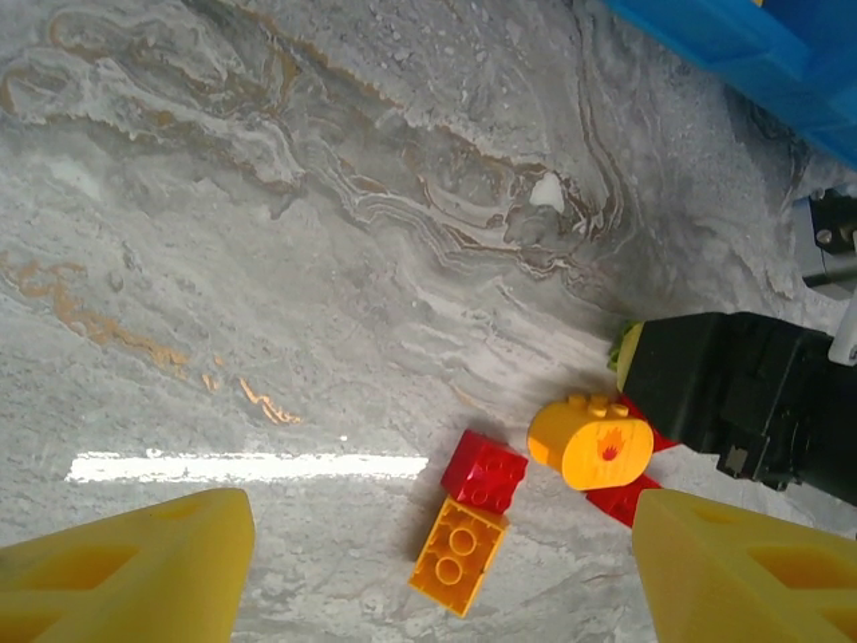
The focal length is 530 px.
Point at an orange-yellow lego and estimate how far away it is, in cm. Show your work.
Pixel: (465, 536)
Edge pixels: (427, 541), (487, 569)
Size in pixels = sqrt((487 - 427)^2 + (569 - 541)^2) = 66 px
True size ≈ 3.2 cm
Depth = focal length * true size / size in pixels = 530 * 3.2 / 66 = 25.7 cm
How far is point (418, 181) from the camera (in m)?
0.234
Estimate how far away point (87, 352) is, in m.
0.194
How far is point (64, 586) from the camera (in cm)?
6.8
